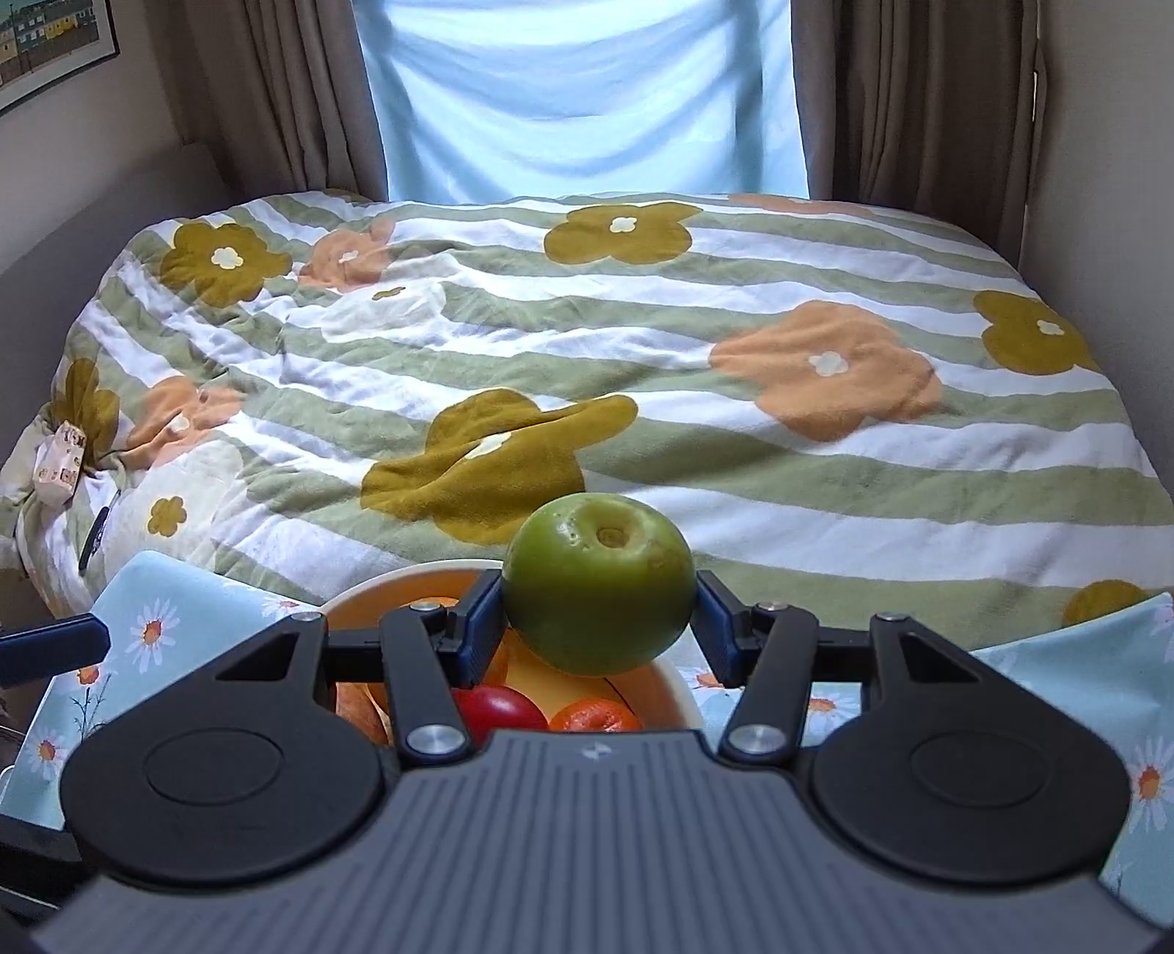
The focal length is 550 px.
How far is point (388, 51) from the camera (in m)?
1.094
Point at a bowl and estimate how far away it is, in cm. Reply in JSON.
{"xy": [676, 696], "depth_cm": 18.0}
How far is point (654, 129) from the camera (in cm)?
118.1
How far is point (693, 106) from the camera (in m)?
1.126
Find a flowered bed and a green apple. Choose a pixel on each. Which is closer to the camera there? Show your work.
Flowered bed: pixel (660, 352), depth ≈ 67.8 cm
Green apple: pixel (599, 587), depth ≈ 11.1 cm
Compare the depths: 11.1 < 67.8
Answer: green apple
